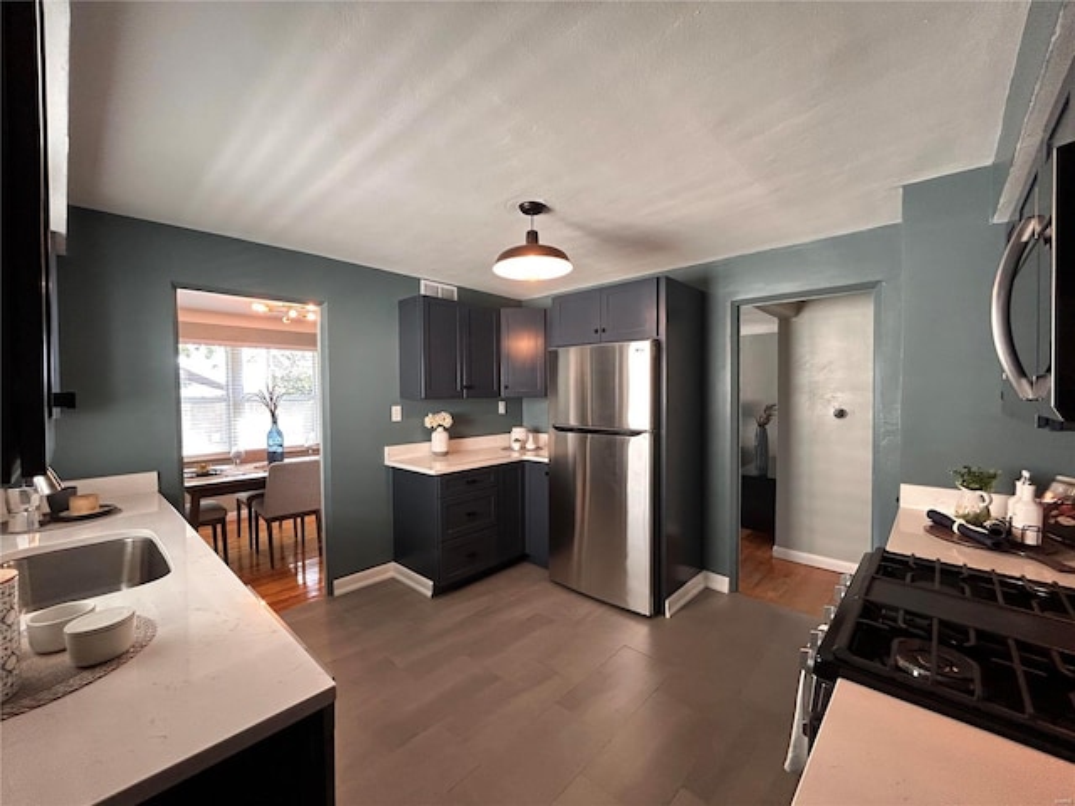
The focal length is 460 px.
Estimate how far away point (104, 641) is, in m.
0.854
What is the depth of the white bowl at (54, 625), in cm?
88.7
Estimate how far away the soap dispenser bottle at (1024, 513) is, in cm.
148.8
